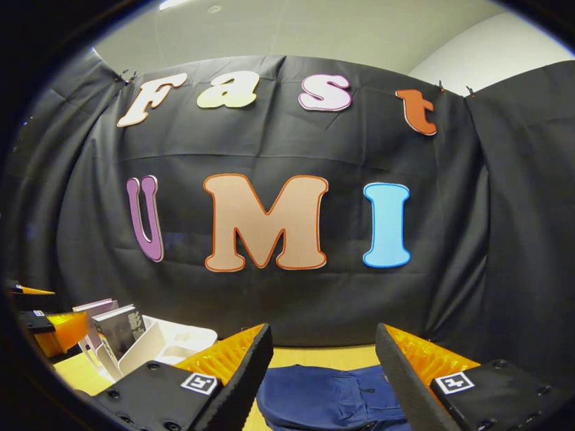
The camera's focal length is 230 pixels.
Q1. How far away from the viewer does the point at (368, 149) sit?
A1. 641 millimetres

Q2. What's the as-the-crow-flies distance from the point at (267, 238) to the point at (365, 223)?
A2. 293 millimetres

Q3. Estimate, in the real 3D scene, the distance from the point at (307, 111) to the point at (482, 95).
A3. 814 millimetres

